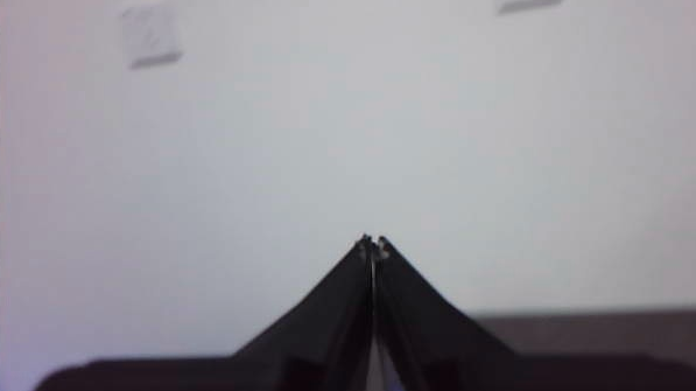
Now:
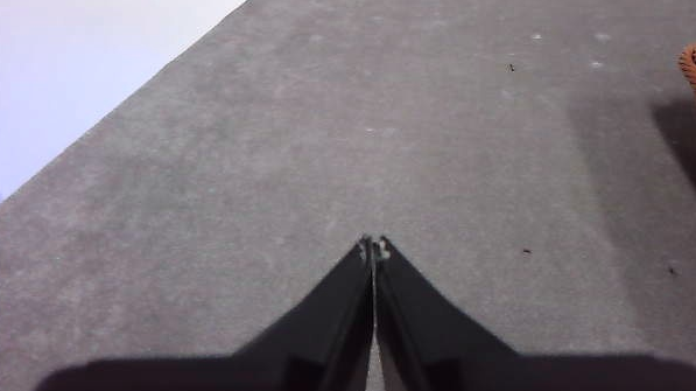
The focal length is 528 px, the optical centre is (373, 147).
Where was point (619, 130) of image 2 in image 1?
out of view
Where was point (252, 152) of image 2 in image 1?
out of view
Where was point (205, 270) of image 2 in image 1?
out of view
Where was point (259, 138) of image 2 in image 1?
out of view
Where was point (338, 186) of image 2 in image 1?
out of view
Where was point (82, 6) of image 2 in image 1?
hidden
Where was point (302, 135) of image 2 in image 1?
out of view
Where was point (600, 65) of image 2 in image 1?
out of view
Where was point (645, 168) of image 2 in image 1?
out of view
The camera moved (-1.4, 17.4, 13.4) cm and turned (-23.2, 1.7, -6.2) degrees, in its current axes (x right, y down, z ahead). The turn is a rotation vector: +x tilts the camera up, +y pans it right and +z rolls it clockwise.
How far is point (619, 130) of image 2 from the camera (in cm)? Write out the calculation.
Match in image 1: out of view, so can't triangulate
Depth by eye ≈ 40.0 cm
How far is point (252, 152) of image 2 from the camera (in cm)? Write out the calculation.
Match in image 1: out of view, so can't triangulate
Depth by eye ≈ 39.8 cm
